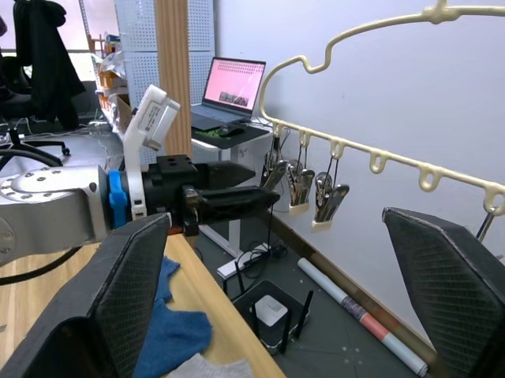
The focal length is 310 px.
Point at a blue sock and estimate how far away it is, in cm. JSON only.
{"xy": [177, 334], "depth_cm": 38.0}
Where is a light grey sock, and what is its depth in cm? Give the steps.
Pixel: (197, 366)
Edge pixels: (180, 365), (249, 365)
Apparent span = 249 - 180 = 69 px
Physical span: about 8.0 cm
Distance = focal length * physical span / apparent span = 310 * 8.0 / 69 = 35.9 cm
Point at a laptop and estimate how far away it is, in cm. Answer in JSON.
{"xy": [232, 87], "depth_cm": 141.0}
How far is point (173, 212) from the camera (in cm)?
24.3
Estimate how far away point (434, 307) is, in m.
0.078
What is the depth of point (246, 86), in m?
1.365
